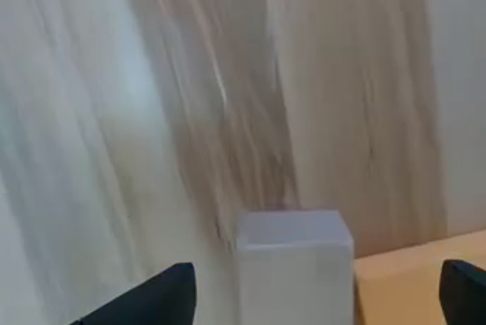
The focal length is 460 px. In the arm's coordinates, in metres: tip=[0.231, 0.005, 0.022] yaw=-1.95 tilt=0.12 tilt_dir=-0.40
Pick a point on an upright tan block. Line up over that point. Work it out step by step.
Upright tan block: at (294, 315)
Where the gripper would land: (314, 268)
Gap right in the picture ≈ -0.005 m
Gap up in the picture ≈ -0.014 m
Picture right, in the arm's axes = (cos(yaw), sin(yaw)) = (cos(-1.95), sin(-1.95)) = (-0.370, -0.929)
Picture up, in the arm's axes = (-sin(yaw), cos(yaw)) = (0.929, -0.370)
Move = gap right × picture right + gap up × picture up = -0.005 × (-0.370, -0.929) + (-0.014) × (0.929, -0.370) = (-0.011, 0.010) m
Target = tip + move = (0.231, 0.005) + (-0.011, 0.010) = (0.220, 0.015) m
Length of the move = √((-0.011)² + 0.010²) = 0.015 m
Lined up to begin with (within 0.02 m)? 0.015 < 0.02, so yes
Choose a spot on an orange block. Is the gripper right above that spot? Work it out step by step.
Orange block: at (408, 300)
Where the gripper would land: (314, 268)
Gap right in the picture ≈ 0.029 m
Gap up in the picture ≈ -0.015 m
Picture right, in the arm's axes = (cos(yaw), sin(yaw)) = (cos(-1.95), sin(-1.95)) = (-0.370, -0.929)
Picture up, in the arm's axes = (-sin(yaw), cos(yaw)) = (0.929, -0.370)
Move = gap right × picture right + gap up × picture up = 0.029 × (-0.370, -0.929) + (-0.015) × (0.929, -0.370) = (-0.025, -0.021) m
Target = tip + move = (0.231, 0.005) + (-0.025, -0.021) = (0.206, -0.016) m
Length of the move = √((-0.025)² + (-0.021)²) = 0.033 m
Lined up (within 0.02 m)? 0.033 ≥ 0.02, so no
